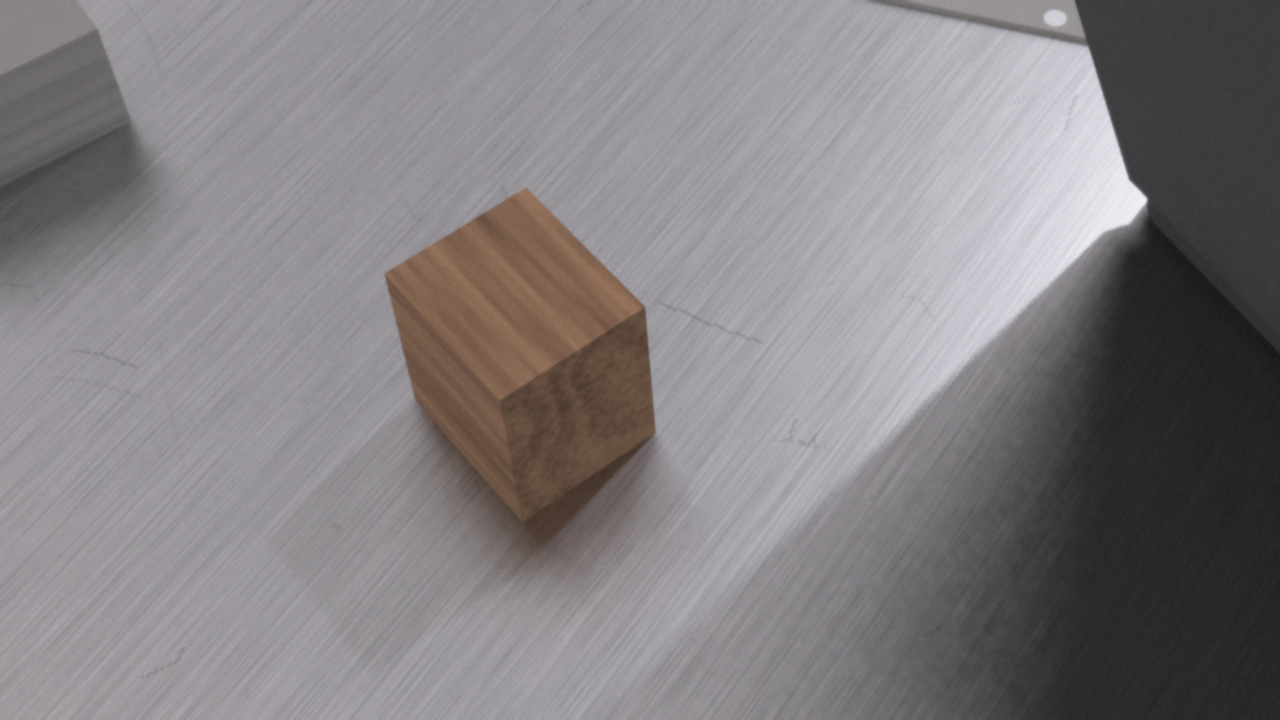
In camera coordinates, the block @ column 524, row 351 has a depth of 377 millimeters.
From the look of it, the spot at pixel column 557, row 673 is 385 millimeters from the camera.
Relative to the camera, the spot at pixel column 461, row 335 sits at a depth of 380 millimeters.
